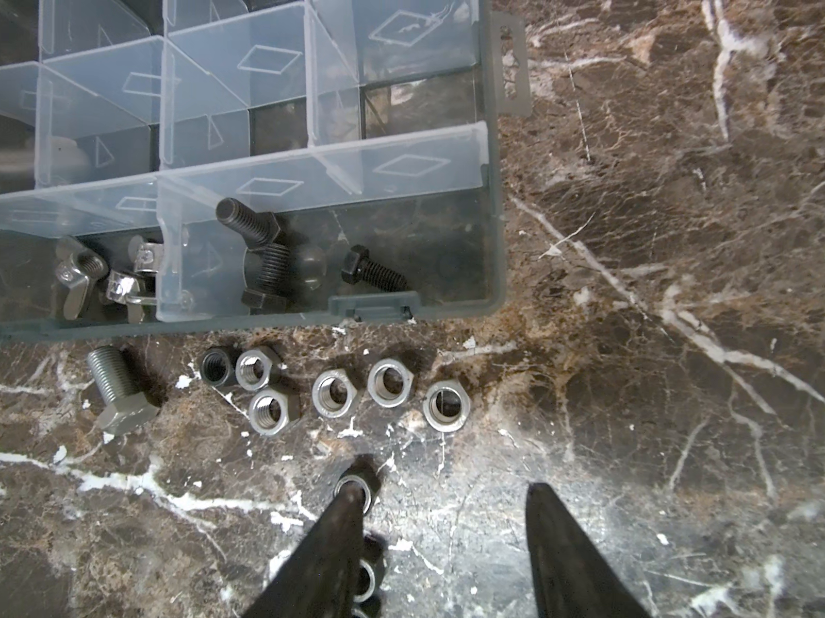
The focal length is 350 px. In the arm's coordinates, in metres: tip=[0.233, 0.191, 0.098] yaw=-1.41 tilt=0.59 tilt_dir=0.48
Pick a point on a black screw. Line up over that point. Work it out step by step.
Black screw: at (361, 269)
Where the gripper would land: (478, 425)
Error right in the image ≈ -0.056 m
Error up in the image ≈ 0.077 m
Image right, in the arm's axes = (cos(yaw), sin(yaw)) = (cos(-1.41), sin(-1.41)) = (0.160, -0.987)
Image up, in the arm's axes = (-sin(yaw), cos(yaw)) = (0.987, 0.160)
Move = error right × image right + error up × image up = -0.056 × (0.160, -0.987) + 0.077 × (0.987, 0.160) = (0.067, 0.068) m
New position = tip + move = (0.233, 0.191) + (0.067, 0.068) = (0.300, 0.259) m
Distance to move = √(0.067² + 0.068²) = 0.095 m
Lined up before the move (within 0.02 m)? 0.095 ≥ 0.02, so no
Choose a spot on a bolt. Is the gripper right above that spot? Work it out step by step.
Bolt: at (128, 410)
Where the gripper would land: (478, 425)
Error right in the image ≈ -0.195 m
Error up in the image ≈ 0.006 m
Image right, in the arm's axes = (cos(yaw), sin(yaw)) = (cos(-1.41), sin(-1.41)) = (0.160, -0.987)
Image up, in the arm's axes = (-sin(yaw), cos(yaw)) = (0.987, 0.160)
Move = error right × image right + error up × image up = -0.195 × (0.160, -0.987) + 0.006 × (0.987, 0.160) = (-0.025, 0.193) m
New position = tip + move = (0.233, 0.191) + (-0.025, 0.193) = (0.208, 0.384) m
Distance to move = √((-0.025)² + 0.193²) = 0.195 m
Lined up (within 0.02 m)? 0.195 ≥ 0.02, so no
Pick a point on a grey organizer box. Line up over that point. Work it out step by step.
Grey organizer box: at (361, 91)
Where the gripper would land: (478, 425)
Error right in the image ≈ -0.064 m
Error up in the image ≈ 0.178 m
Image right, in the arm's axes = (cos(yaw), sin(yaw)) = (cos(-1.41), sin(-1.41)) = (0.160, -0.987)
Image up, in the arm's axes = (-sin(yaw), cos(yaw)) = (0.987, 0.160)
Move = error right × image right + error up × image up = -0.064 × (0.160, -0.987) + 0.178 × (0.987, 0.160) = (0.165, 0.092) m
New position = tip + move = (0.233, 0.191) + (0.165, 0.092) = (0.398, 0.283) m
Distance to move = √(0.165² + 0.092²) = 0.189 m
Lined up before the move (within 0.02 m)? 0.189 ≥ 0.02, so no
